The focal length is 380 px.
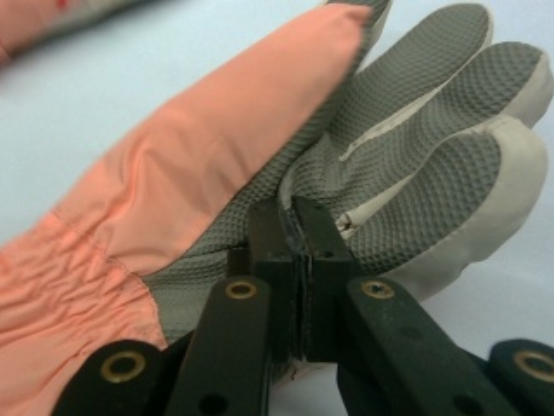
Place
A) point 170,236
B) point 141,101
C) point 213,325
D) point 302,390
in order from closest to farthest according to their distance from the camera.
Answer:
point 213,325, point 302,390, point 170,236, point 141,101

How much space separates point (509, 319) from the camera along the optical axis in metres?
0.133

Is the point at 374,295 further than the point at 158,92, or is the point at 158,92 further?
the point at 158,92

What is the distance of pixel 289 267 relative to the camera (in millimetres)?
78

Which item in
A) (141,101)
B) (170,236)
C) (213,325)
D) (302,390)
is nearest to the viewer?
(213,325)

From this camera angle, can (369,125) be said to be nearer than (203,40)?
Yes

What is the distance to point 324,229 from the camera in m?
0.090

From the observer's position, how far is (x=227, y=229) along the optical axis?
4.74 inches

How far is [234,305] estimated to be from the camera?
67mm

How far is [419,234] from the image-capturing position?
8.4 centimetres

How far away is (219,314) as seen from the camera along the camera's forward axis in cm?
6.4

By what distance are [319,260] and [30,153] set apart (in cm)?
15.2

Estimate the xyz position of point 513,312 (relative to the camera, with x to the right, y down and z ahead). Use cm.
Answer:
(8.1, 3.6, 13.4)

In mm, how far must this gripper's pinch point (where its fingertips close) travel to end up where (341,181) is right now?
23

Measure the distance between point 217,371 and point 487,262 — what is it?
12.5cm

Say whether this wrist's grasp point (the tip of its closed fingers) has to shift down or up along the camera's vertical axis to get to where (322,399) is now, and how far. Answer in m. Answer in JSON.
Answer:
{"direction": "down", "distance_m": 0.044}

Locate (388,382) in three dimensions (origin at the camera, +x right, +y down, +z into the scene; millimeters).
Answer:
(16, 25, 55)

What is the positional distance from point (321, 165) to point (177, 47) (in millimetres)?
119

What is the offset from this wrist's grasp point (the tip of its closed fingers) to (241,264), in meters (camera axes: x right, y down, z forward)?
(-0.010, 0.008, -0.018)

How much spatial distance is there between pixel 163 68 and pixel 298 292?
148mm

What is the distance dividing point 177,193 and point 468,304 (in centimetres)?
10.8

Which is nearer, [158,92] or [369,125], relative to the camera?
[369,125]

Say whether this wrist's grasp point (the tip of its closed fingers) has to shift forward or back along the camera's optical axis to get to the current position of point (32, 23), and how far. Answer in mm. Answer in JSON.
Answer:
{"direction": "forward", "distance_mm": 60}

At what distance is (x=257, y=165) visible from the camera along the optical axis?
122mm

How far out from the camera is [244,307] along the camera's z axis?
2.61 inches

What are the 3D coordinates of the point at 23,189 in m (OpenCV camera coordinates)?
(-0.109, -0.008, 0.154)

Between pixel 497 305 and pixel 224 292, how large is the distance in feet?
0.357
